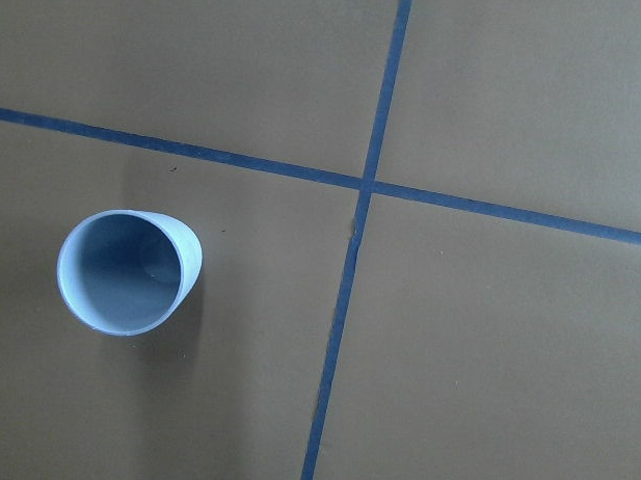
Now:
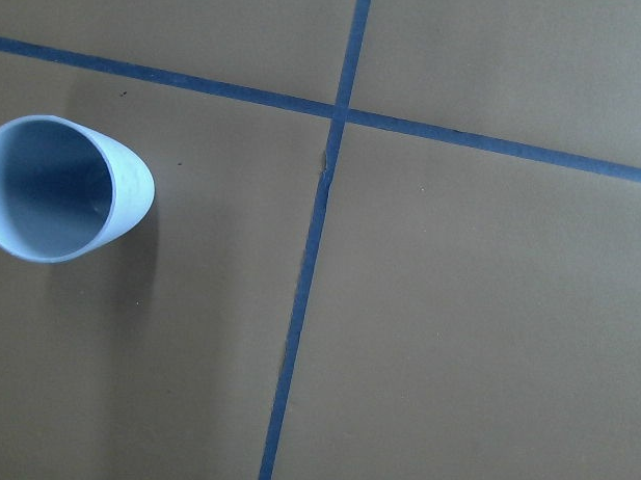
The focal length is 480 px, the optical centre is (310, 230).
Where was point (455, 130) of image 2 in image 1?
[470, 199]
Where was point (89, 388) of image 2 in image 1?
[140, 433]
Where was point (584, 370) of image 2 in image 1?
[590, 414]
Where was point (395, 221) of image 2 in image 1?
[417, 281]
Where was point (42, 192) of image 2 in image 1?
[107, 264]
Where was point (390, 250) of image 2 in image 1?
[412, 307]
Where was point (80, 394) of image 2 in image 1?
[131, 439]
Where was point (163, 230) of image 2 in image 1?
[208, 290]
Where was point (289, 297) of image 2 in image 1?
[321, 350]
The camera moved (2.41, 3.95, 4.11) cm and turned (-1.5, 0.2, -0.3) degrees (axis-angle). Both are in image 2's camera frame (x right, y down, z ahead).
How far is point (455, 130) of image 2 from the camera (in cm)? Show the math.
Match in image 1: (470, 199)
Lens distortion: small
Corrected for the turn = (470, 199) rotated by (1.5, -0.2, 0.3) degrees = (469, 187)
Shift in y = 187 − 130 = 57 px
Pixels from centre = 187 − 230 = -43 px
Depth = (focal length × move down − pixels from centre × move ahead) ÷ shift = (480 × 3.95 − (-43) × 4.11) ÷ 57 = (1896 − (-176.73)) ÷ 57 = 2072.73 ÷ 57 = 36.4 cm
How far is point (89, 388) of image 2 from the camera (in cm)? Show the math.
Match in image 1: (140, 433)
Lens distortion: small
Corrected for the turn = (140, 433) rotated by (1.5, -0.2, 0.3) degrees = (139, 418)
Shift in x = 139 − 89 = 50 px
Pixels from centre = 139 − 310 = -171 px
Depth = (focal length × move right − pixels from centre × move ahead) ÷ shift = (480 × 2.41 − (-171) × 4.11) ÷ 50 = (1156.8 − (-702.81)) ÷ 50 = 1859.61 ÷ 50 = 37.2 cm
